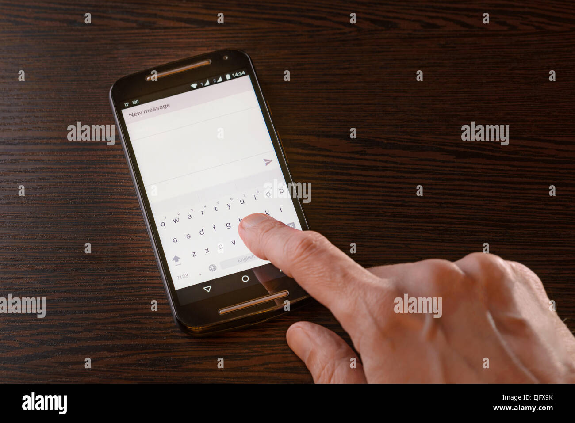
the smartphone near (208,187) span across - 3 inches
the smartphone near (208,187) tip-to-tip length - 5 inches
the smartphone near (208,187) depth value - 10 inches
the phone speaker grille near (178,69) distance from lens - 10 inches
